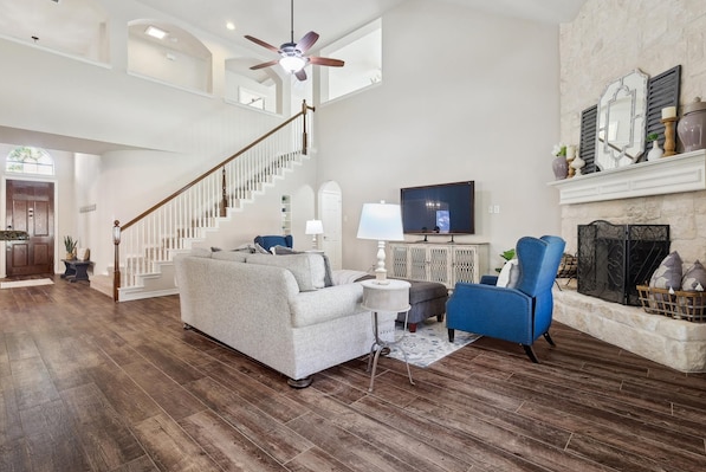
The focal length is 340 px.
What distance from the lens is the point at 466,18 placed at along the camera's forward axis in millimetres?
5409

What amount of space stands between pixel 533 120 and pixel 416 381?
4.04 meters

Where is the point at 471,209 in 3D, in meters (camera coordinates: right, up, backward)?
(1.83, 0.40, -5.24)

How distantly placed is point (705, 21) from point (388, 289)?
3406mm

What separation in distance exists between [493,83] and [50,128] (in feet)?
22.2

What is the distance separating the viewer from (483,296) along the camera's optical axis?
2.93 meters

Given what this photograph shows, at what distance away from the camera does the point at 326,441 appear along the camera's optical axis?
1.74 m

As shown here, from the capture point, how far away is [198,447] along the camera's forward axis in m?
1.69

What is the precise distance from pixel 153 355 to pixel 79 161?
7529 millimetres

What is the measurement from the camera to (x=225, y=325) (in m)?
2.98

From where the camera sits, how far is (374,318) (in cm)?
257

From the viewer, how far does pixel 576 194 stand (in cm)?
395

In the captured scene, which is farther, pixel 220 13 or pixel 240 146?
pixel 240 146

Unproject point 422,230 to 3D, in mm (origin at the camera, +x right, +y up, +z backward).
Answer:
(1194, 101, -5802)

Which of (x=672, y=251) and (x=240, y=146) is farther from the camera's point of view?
(x=240, y=146)

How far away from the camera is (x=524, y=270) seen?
9.16 feet

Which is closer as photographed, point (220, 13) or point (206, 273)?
point (206, 273)

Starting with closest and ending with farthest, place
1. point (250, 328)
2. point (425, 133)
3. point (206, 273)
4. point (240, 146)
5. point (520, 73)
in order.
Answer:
1. point (250, 328)
2. point (206, 273)
3. point (520, 73)
4. point (425, 133)
5. point (240, 146)

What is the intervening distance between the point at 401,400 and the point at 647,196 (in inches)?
120

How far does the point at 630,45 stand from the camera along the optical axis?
340 centimetres

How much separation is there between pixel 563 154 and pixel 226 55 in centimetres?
701

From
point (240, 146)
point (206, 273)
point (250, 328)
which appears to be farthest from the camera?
point (240, 146)

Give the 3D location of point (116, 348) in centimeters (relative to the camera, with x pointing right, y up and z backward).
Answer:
(-217, -103, -311)
